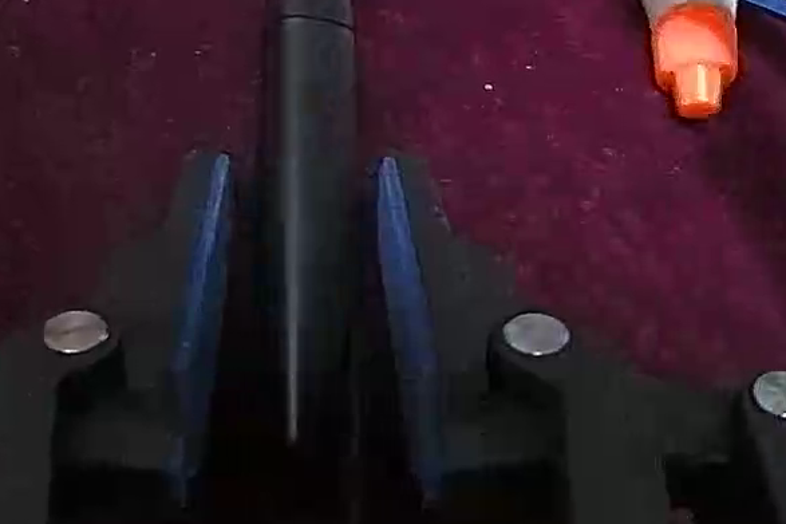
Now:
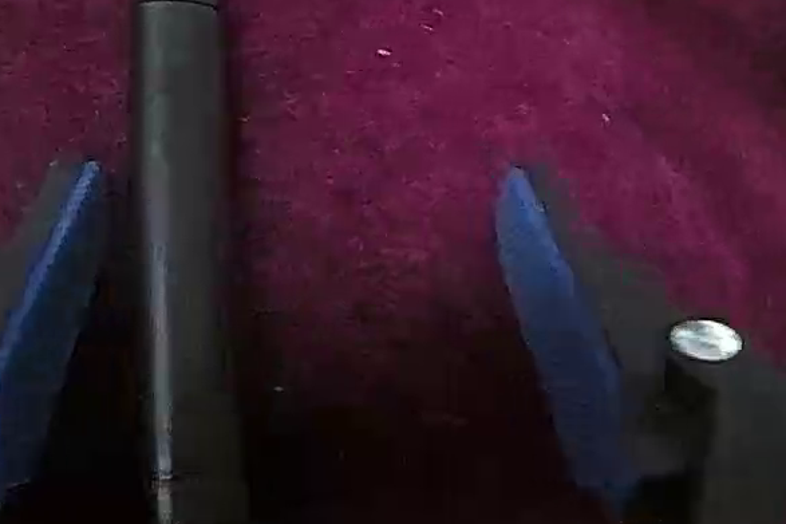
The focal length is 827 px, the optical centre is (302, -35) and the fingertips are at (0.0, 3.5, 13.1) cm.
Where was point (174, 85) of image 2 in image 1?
[311, 101]
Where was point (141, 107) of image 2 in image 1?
[279, 120]
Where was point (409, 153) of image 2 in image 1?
[516, 192]
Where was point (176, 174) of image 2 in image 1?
[310, 189]
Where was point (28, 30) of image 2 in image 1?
[153, 32]
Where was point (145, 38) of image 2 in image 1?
[283, 53]
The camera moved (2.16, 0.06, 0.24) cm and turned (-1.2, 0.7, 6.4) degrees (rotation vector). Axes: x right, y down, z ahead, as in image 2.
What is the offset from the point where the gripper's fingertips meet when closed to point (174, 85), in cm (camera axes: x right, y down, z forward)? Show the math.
In image 1: (311, 101)
Lens distortion: small
Without the rotation = (311, 101) rotated by (1.2, -0.7, -6.4) degrees = (315, 82)
Disparity in x = 315 - 174 = 141 px
Pixels from centre = 315 - 302 = 13 px
Depth = (focal length · move right - pixels from centre · move ahead) / disparity = (827 · 2.16 - 13 · 0.24) / 141 = (1786.32 - 3.12) / 141 = 1783.2 / 141 = 12.6 cm
Right of the camera = (x - centre x) · depth / focal length = (174 - 302) · 12.6 / 827 = -2.0 cm
Down from the camera = (y - centre y) · depth / focal length = (85 - (-35)) · 12.6 / 827 = 1.8 cm
From the fingertips = (right, down, depth) - fingertips = (-2.0, 1.8, 12.6) - (0.0, 3.5, 13.1) = (-2.0, -1.7, -0.5) cm
Would closing now pinch that exact spot? maybe
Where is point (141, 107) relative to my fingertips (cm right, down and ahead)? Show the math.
In image 1: (279, 120)
Lens distortion: small
Without the rotation = (279, 120) rotated by (1.2, -0.7, -6.4) degrees = (285, 104)
Disparity in x = 285 - 141 = 144 px
Pixels from centre = 285 - 302 = -17 px
Depth = (focal length · move right - pixels from centre · move ahead) / disparity = (827 · 2.16 - (-17) · 0.24) / 144 = (1786.32 - (-4.08)) / 144 = 1790.4 / 144 = 12.4 cm
Right of the camera = (x - centre x) · depth / focal length = (141 - 302) · 12.4 / 827 = -2.4 cm
Down from the camera = (y - centre y) · depth / focal length = (107 - (-35)) · 12.4 / 827 = 2.1 cm
From the fingertips = (right, down, depth) - fingertips = (-2.4, 2.1, 12.4) - (0.0, 3.5, 13.1) = (-2.4, -1.4, -0.7) cm
Would closing now pinch that exact spot? maybe
